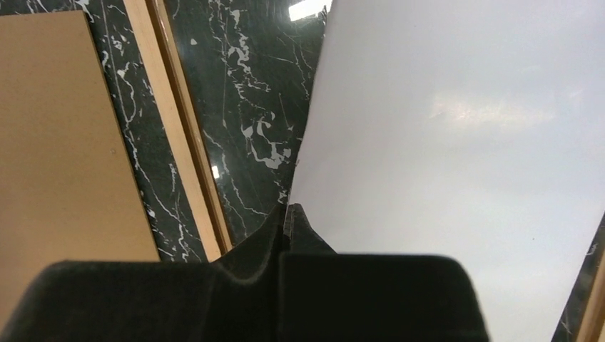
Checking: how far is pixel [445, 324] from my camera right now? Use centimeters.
approximately 2.9 centimeters

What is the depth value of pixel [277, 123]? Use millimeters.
approximately 233 millimeters

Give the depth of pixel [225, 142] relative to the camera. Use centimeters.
approximately 24.7 centimeters

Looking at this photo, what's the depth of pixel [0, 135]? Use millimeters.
approximately 275 millimeters

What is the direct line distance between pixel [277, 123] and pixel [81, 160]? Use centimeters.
approximately 18.4 centimeters

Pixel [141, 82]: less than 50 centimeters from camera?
yes

